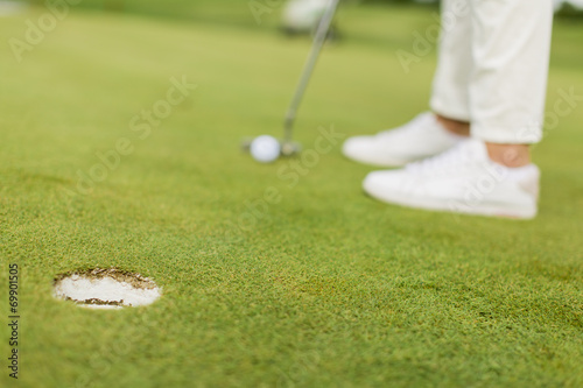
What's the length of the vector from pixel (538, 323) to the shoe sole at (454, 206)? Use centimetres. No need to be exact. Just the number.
33
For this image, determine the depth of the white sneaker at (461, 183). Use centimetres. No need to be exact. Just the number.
117
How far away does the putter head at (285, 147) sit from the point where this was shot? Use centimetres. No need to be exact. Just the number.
138
